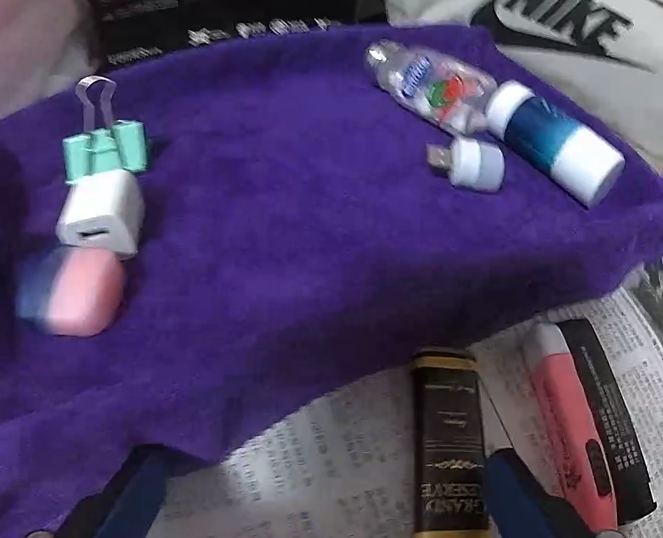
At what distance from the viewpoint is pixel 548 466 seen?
0.390 ft

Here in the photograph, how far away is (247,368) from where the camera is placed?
100 mm

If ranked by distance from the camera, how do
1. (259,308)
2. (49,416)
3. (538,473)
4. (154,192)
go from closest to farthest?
1. (49,416)
2. (538,473)
3. (259,308)
4. (154,192)

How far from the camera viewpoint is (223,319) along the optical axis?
0.14 meters

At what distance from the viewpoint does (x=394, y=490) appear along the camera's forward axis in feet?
0.37

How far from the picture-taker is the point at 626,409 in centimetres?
12.2

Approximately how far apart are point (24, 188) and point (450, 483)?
239 mm

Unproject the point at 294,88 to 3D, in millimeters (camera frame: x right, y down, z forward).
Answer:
(-22, -113, 251)

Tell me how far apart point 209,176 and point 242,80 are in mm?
87

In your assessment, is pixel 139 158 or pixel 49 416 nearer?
pixel 49 416

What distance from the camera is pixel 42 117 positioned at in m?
0.20

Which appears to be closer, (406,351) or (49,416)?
(49,416)

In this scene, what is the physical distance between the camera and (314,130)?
0.731 feet

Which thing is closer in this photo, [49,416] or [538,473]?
[49,416]

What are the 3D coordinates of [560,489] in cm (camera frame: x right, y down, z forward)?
(7.7, 7.0, 11.3)

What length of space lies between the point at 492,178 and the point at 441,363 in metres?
0.10

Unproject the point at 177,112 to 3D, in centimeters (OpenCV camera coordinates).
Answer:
(-8.9, -9.5, 23.0)

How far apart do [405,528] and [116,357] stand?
11.0 centimetres

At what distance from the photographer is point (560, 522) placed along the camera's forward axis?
0.220ft

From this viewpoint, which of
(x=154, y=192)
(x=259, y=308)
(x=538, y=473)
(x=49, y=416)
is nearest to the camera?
(x=49, y=416)

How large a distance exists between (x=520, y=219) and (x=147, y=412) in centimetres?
17.3

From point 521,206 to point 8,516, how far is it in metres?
0.24

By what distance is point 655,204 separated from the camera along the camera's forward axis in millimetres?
158
